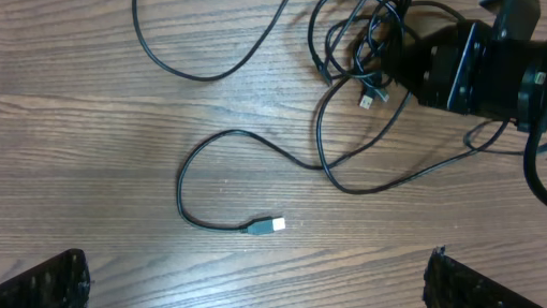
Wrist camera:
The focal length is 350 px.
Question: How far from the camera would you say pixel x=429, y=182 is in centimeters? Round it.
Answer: 42

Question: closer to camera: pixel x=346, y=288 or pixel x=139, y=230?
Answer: pixel x=139, y=230

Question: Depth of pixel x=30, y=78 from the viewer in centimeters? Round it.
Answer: 32

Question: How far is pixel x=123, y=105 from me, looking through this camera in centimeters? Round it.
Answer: 34

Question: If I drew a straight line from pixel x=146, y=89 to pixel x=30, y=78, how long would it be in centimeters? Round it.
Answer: 11

